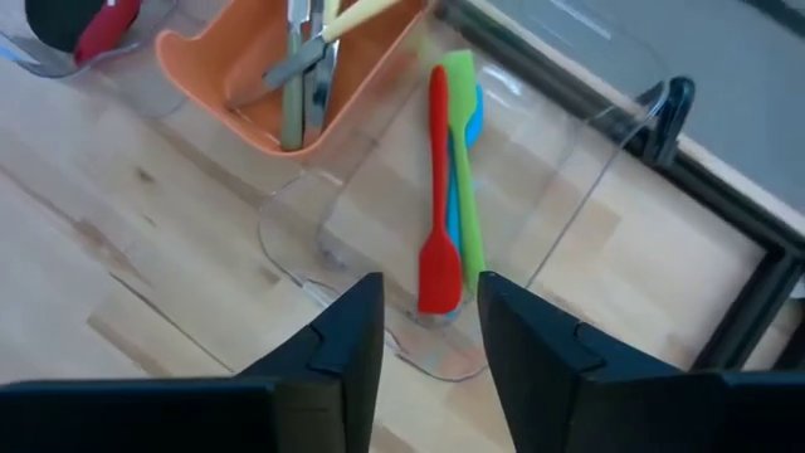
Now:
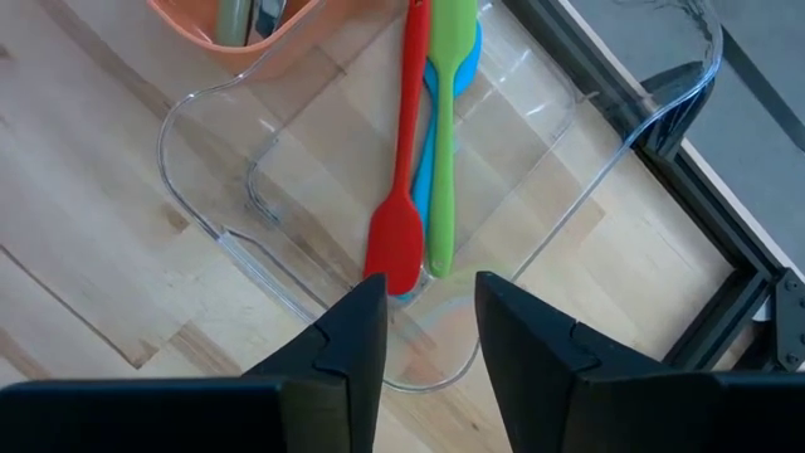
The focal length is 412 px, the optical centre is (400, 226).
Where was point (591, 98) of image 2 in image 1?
[588, 123]
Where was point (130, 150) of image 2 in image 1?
[234, 231]
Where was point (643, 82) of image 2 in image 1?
[637, 99]
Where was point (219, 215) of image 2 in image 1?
[301, 270]
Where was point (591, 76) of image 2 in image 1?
[582, 106]
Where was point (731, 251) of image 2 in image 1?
[757, 236]
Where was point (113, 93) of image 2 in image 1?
[219, 193]
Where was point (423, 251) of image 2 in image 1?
[461, 276]
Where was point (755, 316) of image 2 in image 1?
[792, 294]
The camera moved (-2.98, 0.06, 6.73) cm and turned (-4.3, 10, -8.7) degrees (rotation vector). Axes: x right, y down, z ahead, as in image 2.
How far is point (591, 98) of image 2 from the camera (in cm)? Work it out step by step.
Same point in image 1: (588, 123)
Lens distortion: small
Without the rotation = (588, 123) rotated by (4.3, -10, 8.7) degrees = (524, 121)
Shift in x = 524 − 591 = -67 px
Pixels from centre = 524 − 400 = 124 px
Depth = (focal length × move right − pixels from centre × move ahead) ÷ shift = (412 × (-2.98) − 124 × 6.73) ÷ (-67) = (-1227.76 − 834.52) ÷ (-67) = -2062.28 ÷ (-67) = 30.8 cm
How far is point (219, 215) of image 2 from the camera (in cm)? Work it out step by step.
Same point in image 1: (301, 270)
Lens distortion: small
Without the rotation = (301, 270) rotated by (4.3, -10, 8.7) degrees = (218, 219)
Shift in y = 219 − 215 = 4 px, too small to triangulate
Depth ≈ 26.8 cm
